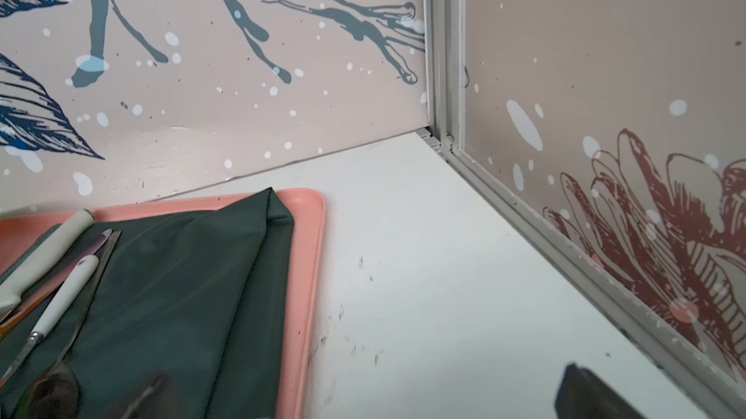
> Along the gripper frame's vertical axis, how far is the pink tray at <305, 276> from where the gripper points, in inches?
It's 5.3 inches down.
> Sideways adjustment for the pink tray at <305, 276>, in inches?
Probably 2.0 inches to the left.
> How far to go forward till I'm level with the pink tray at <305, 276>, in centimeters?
18.8 centimeters forward.
